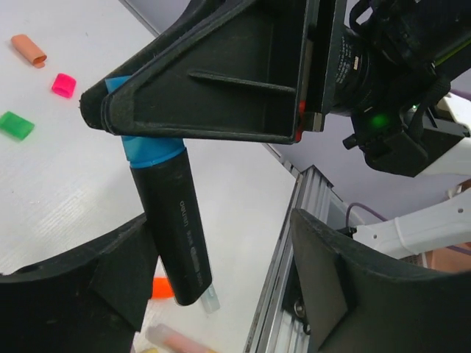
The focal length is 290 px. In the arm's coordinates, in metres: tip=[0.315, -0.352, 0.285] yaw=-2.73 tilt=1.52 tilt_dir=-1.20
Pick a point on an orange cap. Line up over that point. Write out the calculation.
Orange cap: at (163, 290)
Where the gripper would land: (87, 305)
Error right in the image ≈ 0.084 m
Error up in the image ≈ 0.027 m
Image right, in the arm's axes = (cos(yaw), sin(yaw)) = (cos(-2.73), sin(-2.73)) = (-0.916, -0.400)
Image up, in the arm's axes = (-sin(yaw), cos(yaw)) = (0.400, -0.916)
Move = error right · image right + error up · image up = 0.084 · (-0.916, -0.400) + 0.027 · (0.400, -0.916) = (-0.066, -0.058) m
Goal = tip + move = (0.315, -0.352) + (-0.066, -0.058) = (0.249, -0.410) m
Length of the move = √((-0.066)² + (-0.058)²) = 0.088 m
Lined up already (within 0.02 m)? 0.088 ≥ 0.02, so no
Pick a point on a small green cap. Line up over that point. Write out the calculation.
Small green cap: at (13, 124)
Where the gripper would land: (87, 305)
Error right in the image ≈ -0.145 m
Error up in the image ≈ 0.186 m
Image right, in the arm's axes = (cos(yaw), sin(yaw)) = (cos(-2.73), sin(-2.73)) = (-0.916, -0.400)
Image up, in the arm's axes = (-sin(yaw), cos(yaw)) = (0.400, -0.916)
Move = error right · image right + error up · image up = -0.145 · (-0.916, -0.400) + 0.186 · (0.400, -0.916) = (0.207, -0.112) m
Goal = tip + move = (0.315, -0.352) + (0.207, -0.112) = (0.522, -0.464) m
Length of the move = √(0.207² + (-0.112)²) = 0.235 m
Lined up already (within 0.02 m)? 0.235 ≥ 0.02, so no
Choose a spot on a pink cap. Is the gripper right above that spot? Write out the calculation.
Pink cap: at (64, 84)
Where the gripper would land: (87, 305)
Error right in the image ≈ -0.118 m
Error up in the image ≈ 0.282 m
Image right, in the arm's axes = (cos(yaw), sin(yaw)) = (cos(-2.73), sin(-2.73)) = (-0.916, -0.400)
Image up, in the arm's axes = (-sin(yaw), cos(yaw)) = (0.400, -0.916)
Move = error right · image right + error up · image up = -0.118 · (-0.916, -0.400) + 0.282 · (0.400, -0.916) = (0.221, -0.211) m
Goal = tip + move = (0.315, -0.352) + (0.221, -0.211) = (0.536, -0.563) m
Length of the move = √(0.221² + (-0.211)²) = 0.306 m
Lined up (within 0.02 m)? 0.306 ≥ 0.02, so no
